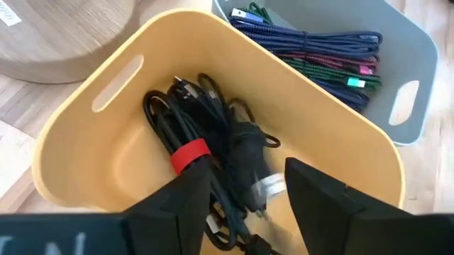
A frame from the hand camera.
Work out how far left or right the grey bin at column 314, row 16 is from the claw. Measure in centimeters. Roughly is fine. Format: JSON Use signs: + is right. Answer: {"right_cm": 9}
Can you tell me the distance from the gripper's fingers to the yellow bin at column 101, row 165, in centimeters? Roughly is fine. Format: JSON Answer: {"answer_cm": 11}
What is the depth gap between the gripper fingertips and the grey bin at column 314, row 16, along the approach direction only, in centimeters? Roughly is fine. Format: JSON Answer: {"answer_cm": 19}
